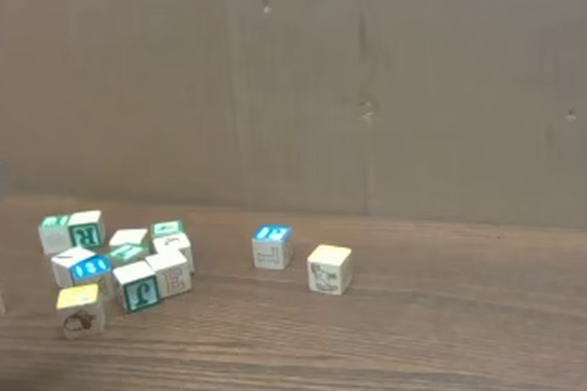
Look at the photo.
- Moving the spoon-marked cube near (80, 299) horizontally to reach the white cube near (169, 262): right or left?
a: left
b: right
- b: right
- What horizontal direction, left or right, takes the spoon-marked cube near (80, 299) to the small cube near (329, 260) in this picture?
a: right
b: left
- a: right
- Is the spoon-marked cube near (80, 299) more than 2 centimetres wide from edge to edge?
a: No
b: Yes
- b: Yes
